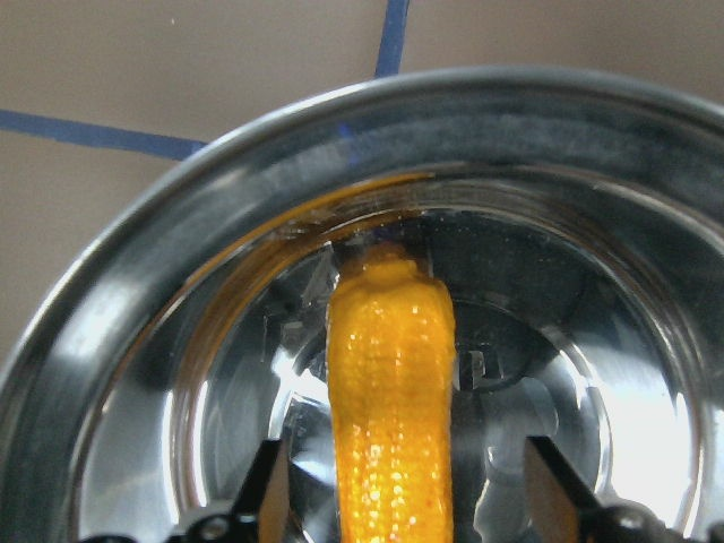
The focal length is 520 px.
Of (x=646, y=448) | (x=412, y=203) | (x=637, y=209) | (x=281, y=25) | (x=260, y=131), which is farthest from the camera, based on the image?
(x=281, y=25)

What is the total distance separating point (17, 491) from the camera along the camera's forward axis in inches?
5.00

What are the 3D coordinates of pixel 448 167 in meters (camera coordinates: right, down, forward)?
(0.020, -0.025, 0.130)

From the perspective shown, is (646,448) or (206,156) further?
(646,448)

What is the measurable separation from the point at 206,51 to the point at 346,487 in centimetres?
19.7

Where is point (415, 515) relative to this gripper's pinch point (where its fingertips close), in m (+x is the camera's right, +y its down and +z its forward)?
(0.004, 0.020, 0.010)

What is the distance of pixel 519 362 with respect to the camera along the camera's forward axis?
8.55 inches

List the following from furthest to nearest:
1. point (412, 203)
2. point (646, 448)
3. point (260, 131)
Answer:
point (646, 448)
point (412, 203)
point (260, 131)

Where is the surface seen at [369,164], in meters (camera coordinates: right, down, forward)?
(0.000, -0.025, 0.127)

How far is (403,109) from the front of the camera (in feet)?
0.395

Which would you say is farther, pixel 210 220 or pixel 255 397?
pixel 255 397

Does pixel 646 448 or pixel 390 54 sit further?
pixel 390 54

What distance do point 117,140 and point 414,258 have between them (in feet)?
0.512

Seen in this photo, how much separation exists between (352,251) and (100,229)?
0.442 ft

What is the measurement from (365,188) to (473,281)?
0.094 meters

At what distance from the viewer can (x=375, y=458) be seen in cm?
16.8

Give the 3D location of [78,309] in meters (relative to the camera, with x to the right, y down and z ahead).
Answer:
(-0.070, 0.010, 0.126)

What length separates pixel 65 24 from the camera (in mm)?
240

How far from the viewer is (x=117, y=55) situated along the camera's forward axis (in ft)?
0.792

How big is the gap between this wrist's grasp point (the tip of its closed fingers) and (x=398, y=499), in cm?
1.8

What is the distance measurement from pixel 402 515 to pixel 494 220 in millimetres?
108

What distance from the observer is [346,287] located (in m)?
0.175

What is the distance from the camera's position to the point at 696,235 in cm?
14.5

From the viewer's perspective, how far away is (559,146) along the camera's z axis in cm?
12.5

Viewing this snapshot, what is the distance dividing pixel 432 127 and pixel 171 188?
0.063 m

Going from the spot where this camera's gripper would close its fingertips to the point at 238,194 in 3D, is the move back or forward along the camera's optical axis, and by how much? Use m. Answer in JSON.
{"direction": "back", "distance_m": 0.033}

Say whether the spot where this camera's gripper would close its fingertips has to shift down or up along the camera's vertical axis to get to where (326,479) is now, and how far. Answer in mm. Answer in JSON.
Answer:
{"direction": "down", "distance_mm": 27}
